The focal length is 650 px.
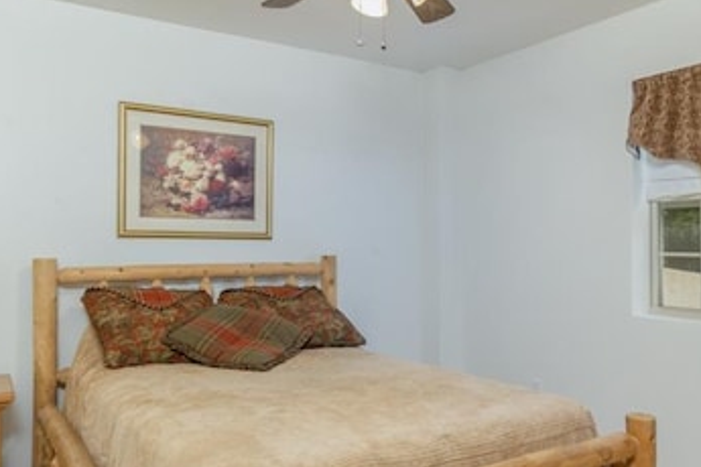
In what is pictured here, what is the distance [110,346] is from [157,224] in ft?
2.75

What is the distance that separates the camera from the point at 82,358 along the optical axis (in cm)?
299

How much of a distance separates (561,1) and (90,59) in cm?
237

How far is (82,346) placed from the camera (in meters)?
3.07

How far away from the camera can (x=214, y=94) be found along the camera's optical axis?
12.1 feet

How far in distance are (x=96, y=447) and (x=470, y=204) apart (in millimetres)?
2757

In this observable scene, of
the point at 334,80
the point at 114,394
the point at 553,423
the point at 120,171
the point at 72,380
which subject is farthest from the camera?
the point at 334,80

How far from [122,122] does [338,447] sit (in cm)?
237

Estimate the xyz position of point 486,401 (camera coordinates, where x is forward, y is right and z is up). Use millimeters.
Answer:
(2125, 456, -561)

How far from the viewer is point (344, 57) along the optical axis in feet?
13.7

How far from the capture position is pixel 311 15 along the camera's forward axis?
3420 mm

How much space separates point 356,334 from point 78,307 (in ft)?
4.65

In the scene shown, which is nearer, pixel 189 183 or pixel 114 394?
pixel 114 394

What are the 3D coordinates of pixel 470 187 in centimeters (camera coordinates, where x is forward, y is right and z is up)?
(424, 79, 30)

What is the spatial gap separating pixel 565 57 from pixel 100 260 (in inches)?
108

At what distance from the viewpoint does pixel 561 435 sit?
201 cm

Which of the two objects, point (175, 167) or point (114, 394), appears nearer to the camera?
point (114, 394)

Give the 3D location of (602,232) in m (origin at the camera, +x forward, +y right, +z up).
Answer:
(3.40, 1.35, 0.00)

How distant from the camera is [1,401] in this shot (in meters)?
2.62

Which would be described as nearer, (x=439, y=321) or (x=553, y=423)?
(x=553, y=423)

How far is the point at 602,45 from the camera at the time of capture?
3426 mm

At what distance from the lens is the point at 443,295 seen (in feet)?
14.2

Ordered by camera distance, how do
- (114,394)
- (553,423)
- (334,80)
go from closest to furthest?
(553,423)
(114,394)
(334,80)
